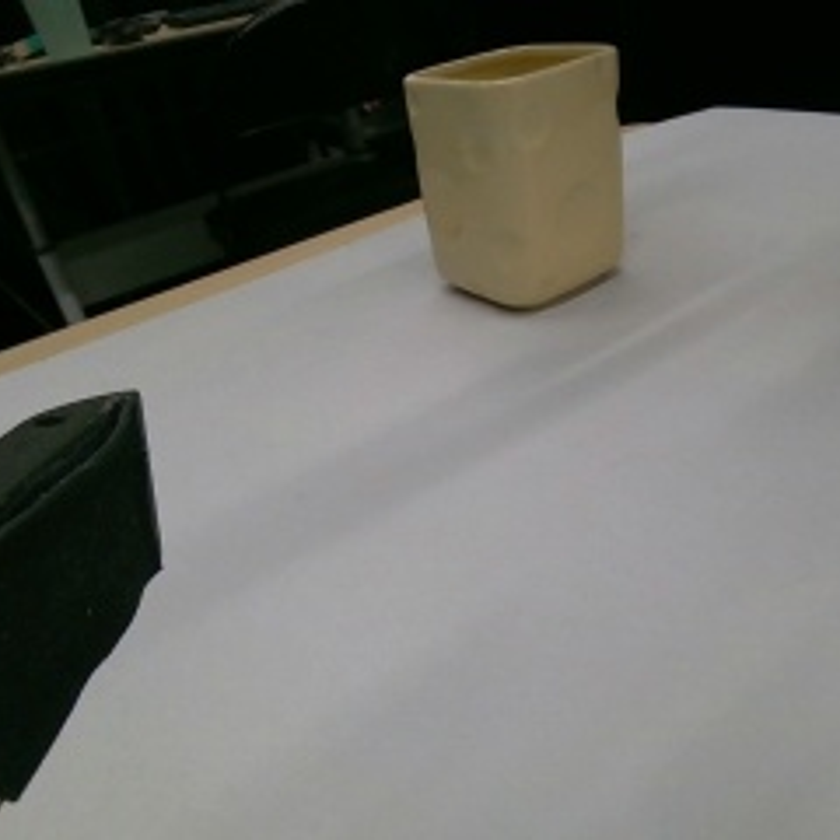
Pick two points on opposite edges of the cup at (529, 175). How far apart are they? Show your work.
Real size ≈ 9.7 cm
Edges: (421, 183), (620, 170)
Size in pixels = sqrt((620 - 421)^2 + (183 - 170)^2) = 199 px
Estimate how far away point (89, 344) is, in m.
0.426
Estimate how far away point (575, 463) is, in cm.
26.8
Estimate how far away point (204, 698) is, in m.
0.201
